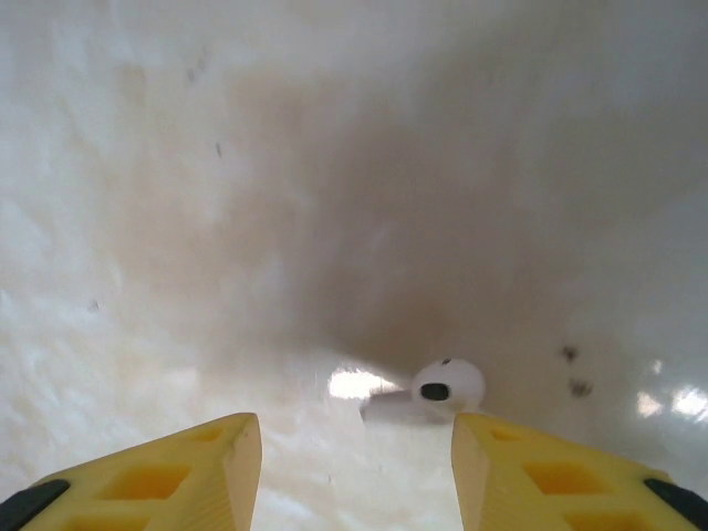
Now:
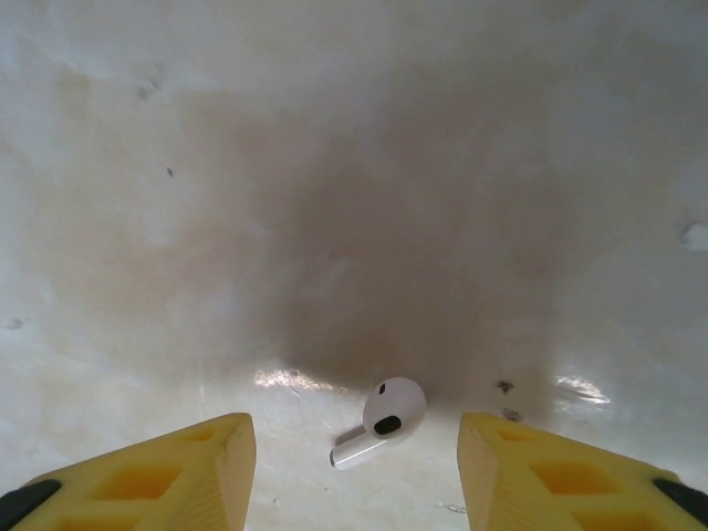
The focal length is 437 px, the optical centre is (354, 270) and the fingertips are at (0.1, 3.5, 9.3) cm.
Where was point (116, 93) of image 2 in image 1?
[168, 79]
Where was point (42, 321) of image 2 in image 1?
[114, 302]
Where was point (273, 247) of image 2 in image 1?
[317, 216]
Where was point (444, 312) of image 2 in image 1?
[497, 272]
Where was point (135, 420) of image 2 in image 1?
[197, 396]
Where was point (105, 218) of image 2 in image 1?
[163, 199]
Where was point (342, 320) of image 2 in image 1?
[390, 286]
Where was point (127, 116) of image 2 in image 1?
[178, 99]
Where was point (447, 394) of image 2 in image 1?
[506, 365]
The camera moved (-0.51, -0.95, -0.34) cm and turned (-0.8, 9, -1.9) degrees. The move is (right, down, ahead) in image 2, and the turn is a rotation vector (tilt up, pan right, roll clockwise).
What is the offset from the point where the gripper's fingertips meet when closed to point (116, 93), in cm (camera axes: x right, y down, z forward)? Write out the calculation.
Match in image 1: (168, 79)
Lens distortion: small
With the camera's turn undone = (168, 79) rotated by (0.8, -9, 1.9) degrees = (86, 47)
Parallax in y = 47 - 93 = -46 px
Pixels from centre = 47 - 270 = -223 px
Depth = (focal length * move down - pixels from centre * move ahead) / parallax = (437 * (-0.95) - (-223) * (-0.34)) / (-46) = (-415.15 - 75.82) / (-46) = -490.97 / (-46) = 10.7 cm
Right of the camera = (x - centre x) * depth / focal length = (116 - 354) * 10.7 / 437 = -5.8 cm
Down from the camera = (y - centre y) * depth / focal length = (93 - 270) * 10.7 / 437 = -4.3 cm
Offset = (right, down, depth) - fingertips = (-5.8, -4.3, 10.7) - (0.1, 3.5, 9.3) = (-5.9, -7.8, 1.4) cm
Between the fingers? no
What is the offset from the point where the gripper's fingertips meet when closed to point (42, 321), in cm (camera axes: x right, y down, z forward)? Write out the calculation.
Match in image 1: (114, 302)
Lens distortion: small
With the camera's turn undone = (114, 302) rotated by (0.8, -9, 1.9) degrees = (15, 289)
Parallax in y = 289 - 321 = -32 px
Pixels from centre = 289 - 270 = 19 px
Depth = (focal length * move down - pixels from centre * move ahead) / parallax = (437 * (-0.95) - 19 * (-0.34)) / (-32) = (-415.15 - (-6.46)) / (-32) = -408.69 / (-32) = 12.8 cm
Right of the camera: about -9.3 cm
Down from the camera: about 1.5 cm
Offset = (right, down, depth) - fingertips = (-9.3, 1.5, 12.8) - (0.1, 3.5, 9.3) = (-9.4, -2.0, 3.5) cm
Between the fingers? no
